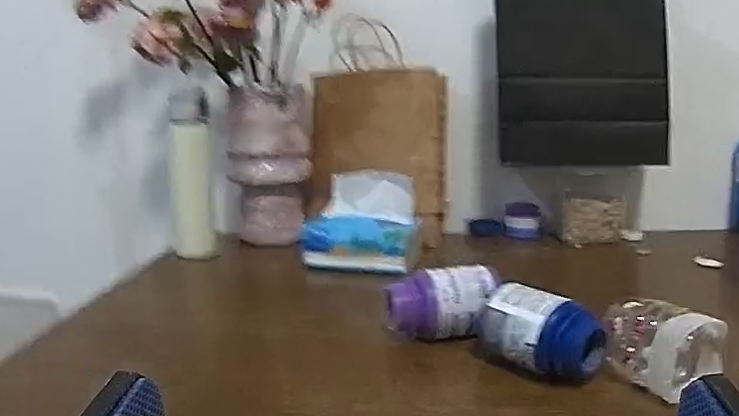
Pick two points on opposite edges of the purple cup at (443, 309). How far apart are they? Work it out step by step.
Actual size: about 6.4 cm
Opposite edges: (441, 267), (446, 340)
Size in pixels = sqrt((446 - 441)^2 + (340 - 267)^2) = 73 px
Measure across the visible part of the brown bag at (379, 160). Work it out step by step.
Actual size: about 20.7 cm
Opposite edges: (314, 160), (447, 160)
Size in pixels = 447 - 314 = 133 px
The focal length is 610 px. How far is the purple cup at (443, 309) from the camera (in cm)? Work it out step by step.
Depth = focal length * actual size / size in pixels = 610 * 6.4 / 73 = 53.5 cm
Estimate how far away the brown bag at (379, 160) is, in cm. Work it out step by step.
Depth = focal length * actual size / size in pixels = 610 * 20.7 / 133 = 94.9 cm
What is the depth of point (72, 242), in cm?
102.0
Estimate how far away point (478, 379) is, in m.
0.465
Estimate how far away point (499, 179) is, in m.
0.980
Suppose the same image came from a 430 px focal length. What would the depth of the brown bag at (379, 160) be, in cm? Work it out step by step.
Depth = focal length * actual size / size in pixels = 430 * 20.7 / 133 = 66.9 cm
